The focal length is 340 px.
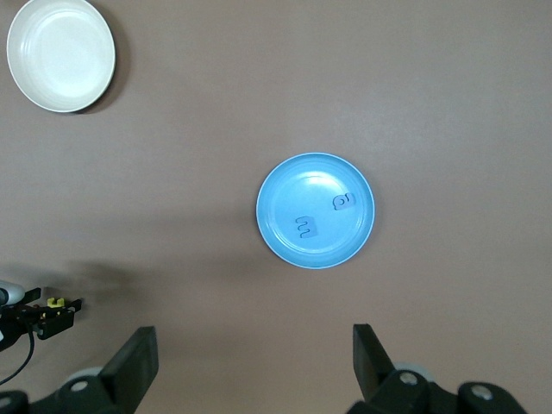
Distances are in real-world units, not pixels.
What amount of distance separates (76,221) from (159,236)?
6.57 inches

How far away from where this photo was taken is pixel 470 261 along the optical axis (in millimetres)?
566

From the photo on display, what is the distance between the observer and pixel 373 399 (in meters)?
0.09

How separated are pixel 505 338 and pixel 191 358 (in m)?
0.57

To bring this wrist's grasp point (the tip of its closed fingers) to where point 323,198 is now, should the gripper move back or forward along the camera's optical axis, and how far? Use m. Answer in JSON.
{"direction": "forward", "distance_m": 0.409}

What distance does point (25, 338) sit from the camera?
67.5cm

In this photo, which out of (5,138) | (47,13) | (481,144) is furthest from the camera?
(5,138)

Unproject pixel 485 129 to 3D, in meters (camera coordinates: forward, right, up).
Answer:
(0.540, 0.338, 0.128)

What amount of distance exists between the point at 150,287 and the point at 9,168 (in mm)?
354

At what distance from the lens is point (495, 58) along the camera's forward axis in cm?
52.6

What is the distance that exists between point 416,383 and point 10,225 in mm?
786

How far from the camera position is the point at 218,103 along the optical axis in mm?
579

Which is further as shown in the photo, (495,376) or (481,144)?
(495,376)

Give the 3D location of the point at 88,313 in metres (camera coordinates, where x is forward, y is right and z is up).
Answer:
(0.652, -0.374, -0.207)

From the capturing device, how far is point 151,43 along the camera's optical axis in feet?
1.90

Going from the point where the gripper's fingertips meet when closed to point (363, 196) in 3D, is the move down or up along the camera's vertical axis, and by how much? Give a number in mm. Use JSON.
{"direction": "up", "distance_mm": 80}

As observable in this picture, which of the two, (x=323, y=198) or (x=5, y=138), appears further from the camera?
(x=5, y=138)

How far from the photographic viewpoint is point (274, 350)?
0.62 m

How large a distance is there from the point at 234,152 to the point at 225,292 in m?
0.26

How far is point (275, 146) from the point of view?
577 millimetres

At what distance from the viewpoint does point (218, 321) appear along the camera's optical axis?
0.63 meters

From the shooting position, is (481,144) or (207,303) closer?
(481,144)

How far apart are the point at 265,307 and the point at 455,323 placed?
1.108 feet

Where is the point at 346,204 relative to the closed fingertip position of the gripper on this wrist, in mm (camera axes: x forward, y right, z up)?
(405, 127, 66)

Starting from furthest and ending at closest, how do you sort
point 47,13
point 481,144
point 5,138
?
1. point 5,138
2. point 47,13
3. point 481,144

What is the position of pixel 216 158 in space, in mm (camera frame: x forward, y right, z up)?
(590, -109, 89)

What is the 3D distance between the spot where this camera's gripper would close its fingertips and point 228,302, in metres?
0.48
